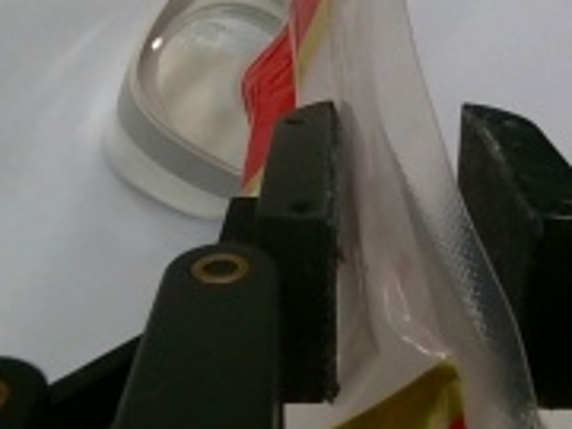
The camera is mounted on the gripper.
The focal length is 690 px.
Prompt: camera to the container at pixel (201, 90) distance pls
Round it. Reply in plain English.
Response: The camera is 25cm from the container at pixel (201, 90).

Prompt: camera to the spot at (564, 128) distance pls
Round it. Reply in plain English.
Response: The camera is 40cm from the spot at (564, 128).

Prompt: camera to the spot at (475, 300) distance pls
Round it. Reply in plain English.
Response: The camera is 8cm from the spot at (475, 300).

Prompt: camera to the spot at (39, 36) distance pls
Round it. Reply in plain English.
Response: The camera is 31cm from the spot at (39, 36).

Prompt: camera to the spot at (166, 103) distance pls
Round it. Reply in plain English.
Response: The camera is 24cm from the spot at (166, 103).

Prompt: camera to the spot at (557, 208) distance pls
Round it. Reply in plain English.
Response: The camera is 8cm from the spot at (557, 208).

